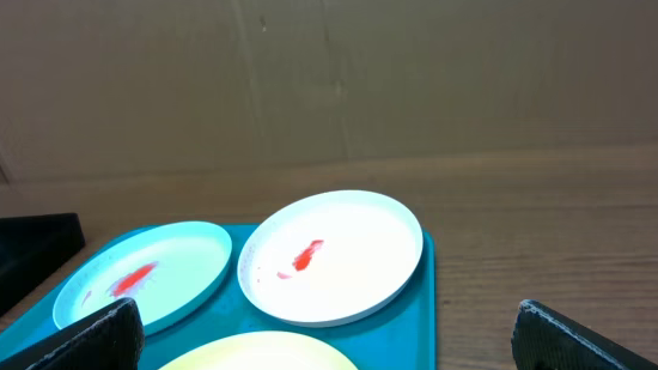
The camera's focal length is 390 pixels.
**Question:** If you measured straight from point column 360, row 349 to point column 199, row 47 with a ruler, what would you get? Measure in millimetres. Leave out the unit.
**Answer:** 551

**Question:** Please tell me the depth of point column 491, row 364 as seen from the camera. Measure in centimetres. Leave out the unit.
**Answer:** 27.8

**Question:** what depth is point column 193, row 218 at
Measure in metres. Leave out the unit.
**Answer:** 0.569

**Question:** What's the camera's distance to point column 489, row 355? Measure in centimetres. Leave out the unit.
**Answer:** 28.5

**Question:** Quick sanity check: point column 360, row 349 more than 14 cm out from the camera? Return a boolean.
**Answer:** True

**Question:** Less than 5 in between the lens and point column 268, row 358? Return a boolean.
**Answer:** False

